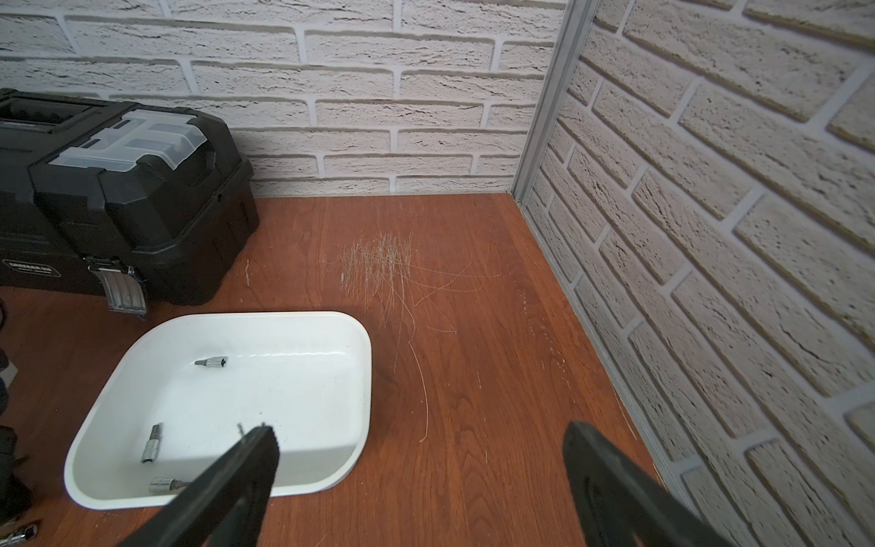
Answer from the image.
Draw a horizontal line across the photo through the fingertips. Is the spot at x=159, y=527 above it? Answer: No.
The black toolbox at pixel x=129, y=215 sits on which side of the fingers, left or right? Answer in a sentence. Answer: The black toolbox at pixel x=129, y=215 lies to the gripper's left.
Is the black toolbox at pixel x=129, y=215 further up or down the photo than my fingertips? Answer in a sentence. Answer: In the photo, the black toolbox at pixel x=129, y=215 appears further up.
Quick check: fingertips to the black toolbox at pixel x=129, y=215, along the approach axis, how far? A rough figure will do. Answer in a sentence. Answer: The axial distance from the jaws to the black toolbox at pixel x=129, y=215 is 0.24 metres.
